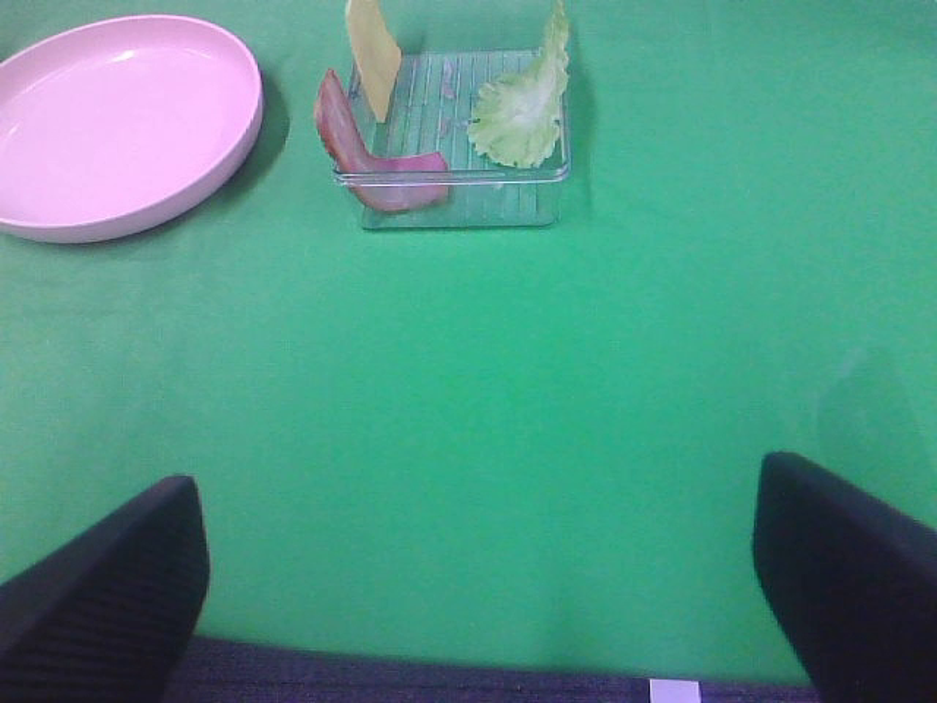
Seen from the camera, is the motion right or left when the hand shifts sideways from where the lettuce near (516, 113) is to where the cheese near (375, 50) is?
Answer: Left
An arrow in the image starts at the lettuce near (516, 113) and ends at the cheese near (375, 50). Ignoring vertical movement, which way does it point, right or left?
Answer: Left
